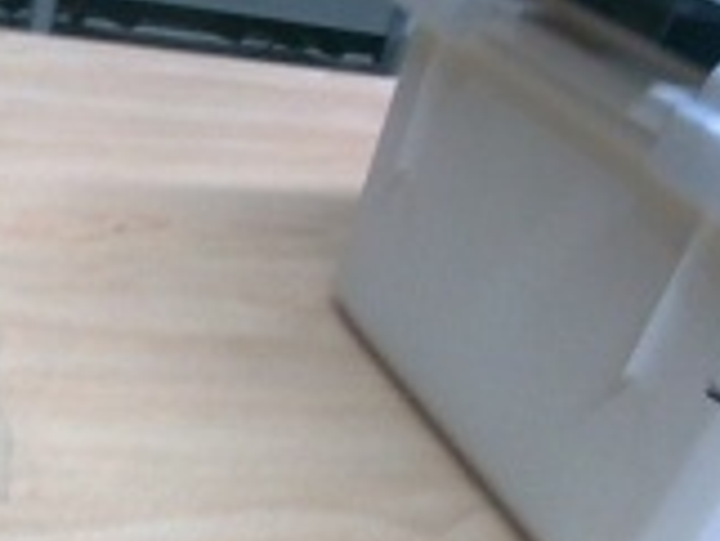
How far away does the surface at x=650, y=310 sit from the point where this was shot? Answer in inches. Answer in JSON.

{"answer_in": 10.0}

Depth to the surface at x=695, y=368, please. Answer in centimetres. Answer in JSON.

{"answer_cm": 24.6}

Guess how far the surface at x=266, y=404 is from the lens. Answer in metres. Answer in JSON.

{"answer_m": 0.313}

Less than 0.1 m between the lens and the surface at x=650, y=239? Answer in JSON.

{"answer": false}

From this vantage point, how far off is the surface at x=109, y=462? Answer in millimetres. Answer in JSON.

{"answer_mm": 268}

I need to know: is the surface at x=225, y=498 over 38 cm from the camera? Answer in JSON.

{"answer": false}

